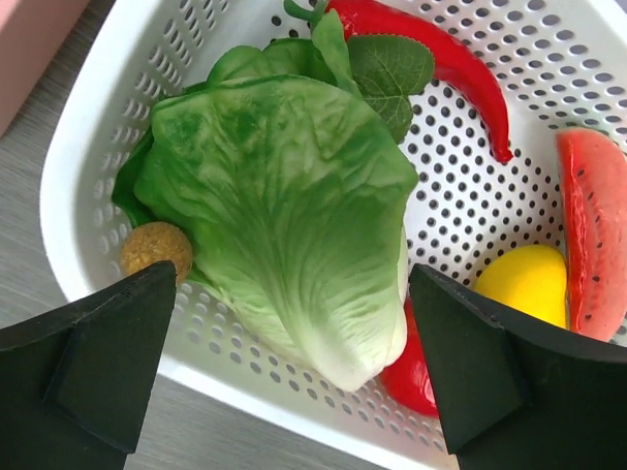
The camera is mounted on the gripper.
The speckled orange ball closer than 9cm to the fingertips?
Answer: Yes.
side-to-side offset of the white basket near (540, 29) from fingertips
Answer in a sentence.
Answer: I need to move sideways to line up with the white basket, and the move is 13.1cm to the right.
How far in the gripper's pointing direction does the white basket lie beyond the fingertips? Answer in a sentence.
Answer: The fingertips would draw level with the white basket after a forward move of 13.3cm.
